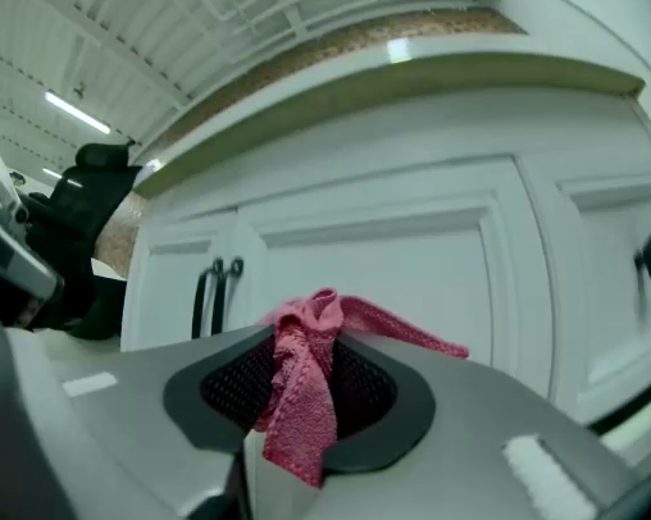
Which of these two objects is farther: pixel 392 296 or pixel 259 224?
pixel 259 224

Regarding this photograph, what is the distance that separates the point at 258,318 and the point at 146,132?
154.24 inches

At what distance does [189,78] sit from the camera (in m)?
1.344

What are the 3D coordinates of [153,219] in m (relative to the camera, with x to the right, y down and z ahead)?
(-0.356, -0.073, 0.305)

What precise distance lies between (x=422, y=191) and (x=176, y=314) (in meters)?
0.328

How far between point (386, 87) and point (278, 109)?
0.122 meters

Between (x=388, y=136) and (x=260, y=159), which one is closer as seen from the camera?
(x=388, y=136)

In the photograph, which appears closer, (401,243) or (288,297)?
(401,243)

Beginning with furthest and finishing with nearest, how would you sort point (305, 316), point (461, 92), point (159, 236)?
1. point (159, 236)
2. point (461, 92)
3. point (305, 316)

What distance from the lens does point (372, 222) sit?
0.156 meters

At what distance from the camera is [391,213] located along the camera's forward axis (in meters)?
0.151

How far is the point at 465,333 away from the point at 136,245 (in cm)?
55.7

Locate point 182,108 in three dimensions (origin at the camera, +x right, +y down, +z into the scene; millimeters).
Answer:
(-1845, -1946, 1639)

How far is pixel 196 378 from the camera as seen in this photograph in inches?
1.94

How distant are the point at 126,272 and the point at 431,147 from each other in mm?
2345

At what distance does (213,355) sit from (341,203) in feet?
0.483

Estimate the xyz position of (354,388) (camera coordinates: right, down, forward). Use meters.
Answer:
(0.015, 0.061, 0.086)

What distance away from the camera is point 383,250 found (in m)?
0.151

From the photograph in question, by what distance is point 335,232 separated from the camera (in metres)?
0.166

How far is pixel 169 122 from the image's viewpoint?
1.791 metres

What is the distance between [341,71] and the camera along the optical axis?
14.5 centimetres

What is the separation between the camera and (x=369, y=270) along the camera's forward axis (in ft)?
0.499

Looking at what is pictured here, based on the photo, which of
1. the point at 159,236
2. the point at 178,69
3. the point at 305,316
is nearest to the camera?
the point at 305,316
